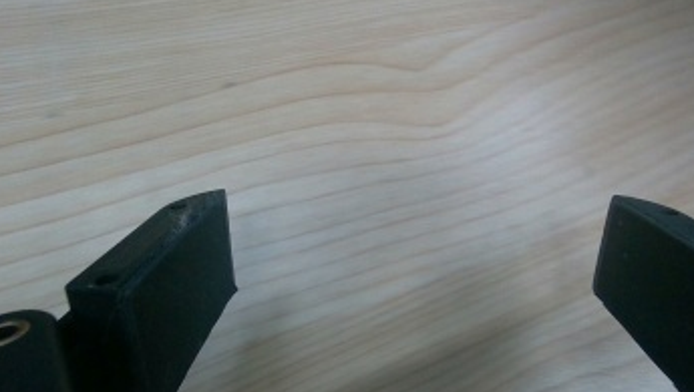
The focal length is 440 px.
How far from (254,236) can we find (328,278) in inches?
0.98

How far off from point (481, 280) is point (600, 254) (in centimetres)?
3.5

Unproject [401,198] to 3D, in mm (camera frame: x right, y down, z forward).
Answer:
(17, 1, 133)

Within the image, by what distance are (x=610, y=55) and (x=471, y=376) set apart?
0.134 metres

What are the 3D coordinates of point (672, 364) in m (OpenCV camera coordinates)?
(0.058, 0.030, 0.073)

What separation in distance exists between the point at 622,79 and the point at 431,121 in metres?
0.077

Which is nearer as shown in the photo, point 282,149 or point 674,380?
point 674,380

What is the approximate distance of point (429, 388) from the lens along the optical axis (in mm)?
108

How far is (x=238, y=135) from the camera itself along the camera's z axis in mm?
143

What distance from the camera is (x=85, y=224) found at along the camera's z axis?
129mm

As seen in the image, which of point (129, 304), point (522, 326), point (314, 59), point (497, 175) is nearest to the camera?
point (129, 304)

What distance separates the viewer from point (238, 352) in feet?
0.369

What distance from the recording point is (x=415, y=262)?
0.123 metres

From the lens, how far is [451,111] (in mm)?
148

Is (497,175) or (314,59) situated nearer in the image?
(497,175)

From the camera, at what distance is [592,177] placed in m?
0.136

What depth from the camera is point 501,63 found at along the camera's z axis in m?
0.159

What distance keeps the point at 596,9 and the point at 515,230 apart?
113mm

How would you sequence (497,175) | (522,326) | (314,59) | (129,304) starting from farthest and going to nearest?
(314,59), (497,175), (522,326), (129,304)

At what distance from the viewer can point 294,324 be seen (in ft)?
0.379

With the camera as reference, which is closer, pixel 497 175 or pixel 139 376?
pixel 139 376

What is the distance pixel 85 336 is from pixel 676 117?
183 millimetres

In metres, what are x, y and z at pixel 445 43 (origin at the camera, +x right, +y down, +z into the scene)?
(0.037, -0.058, 0.163)
